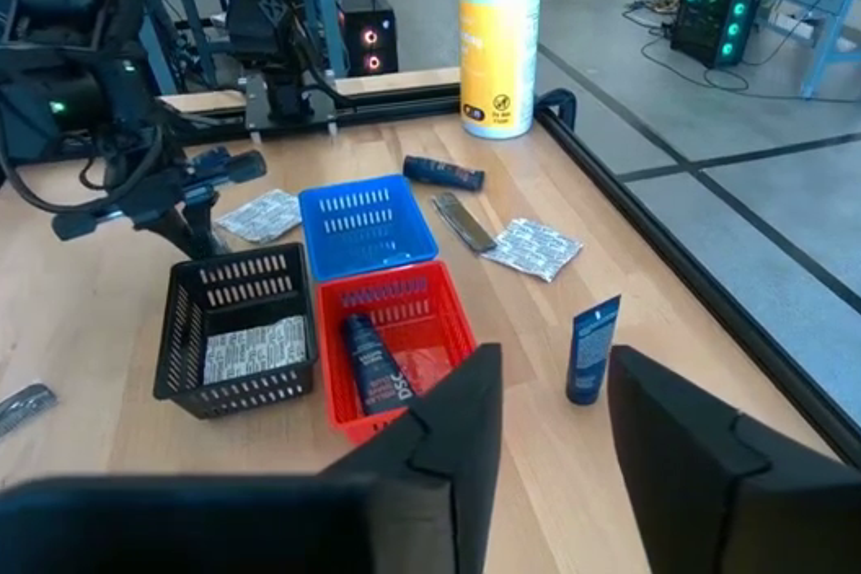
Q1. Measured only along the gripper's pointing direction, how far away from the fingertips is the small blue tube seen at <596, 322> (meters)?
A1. 0.251 m

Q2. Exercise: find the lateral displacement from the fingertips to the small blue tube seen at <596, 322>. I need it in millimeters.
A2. right by 50 mm

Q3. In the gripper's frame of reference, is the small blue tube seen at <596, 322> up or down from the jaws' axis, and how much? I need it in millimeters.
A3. down by 109 mm

